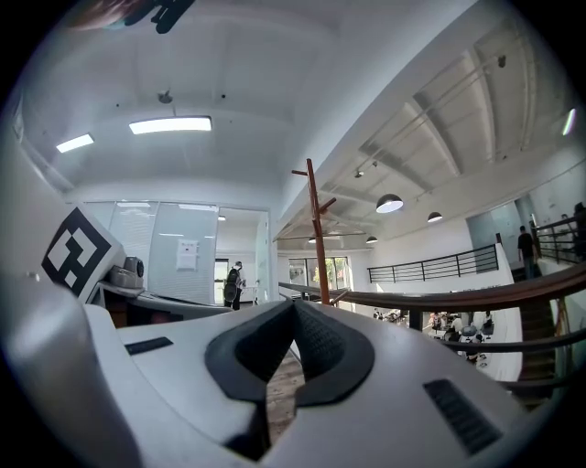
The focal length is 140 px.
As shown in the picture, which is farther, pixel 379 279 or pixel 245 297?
pixel 379 279

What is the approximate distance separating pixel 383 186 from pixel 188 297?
5.475m

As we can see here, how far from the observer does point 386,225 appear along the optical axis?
18.291 ft

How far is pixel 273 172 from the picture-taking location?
2.830 meters

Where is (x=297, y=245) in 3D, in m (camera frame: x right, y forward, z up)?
(0.064, 5.611, -0.503)

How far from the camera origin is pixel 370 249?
647.4 cm

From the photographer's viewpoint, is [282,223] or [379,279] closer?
[282,223]

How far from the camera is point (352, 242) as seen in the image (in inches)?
229.26

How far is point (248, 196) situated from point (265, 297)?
6.302 ft

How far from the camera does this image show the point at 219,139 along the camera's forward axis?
2031 mm

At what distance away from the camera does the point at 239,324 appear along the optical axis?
6.7 centimetres

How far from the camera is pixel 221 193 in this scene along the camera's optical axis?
2.300 m

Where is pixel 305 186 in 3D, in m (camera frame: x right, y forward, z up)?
(0.118, 1.612, 0.559)

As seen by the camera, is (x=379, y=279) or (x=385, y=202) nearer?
(x=385, y=202)

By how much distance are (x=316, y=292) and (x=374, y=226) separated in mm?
6024

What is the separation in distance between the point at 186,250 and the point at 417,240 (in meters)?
7.016

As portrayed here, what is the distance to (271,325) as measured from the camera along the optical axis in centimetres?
7.9

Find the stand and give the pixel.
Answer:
(316,228)
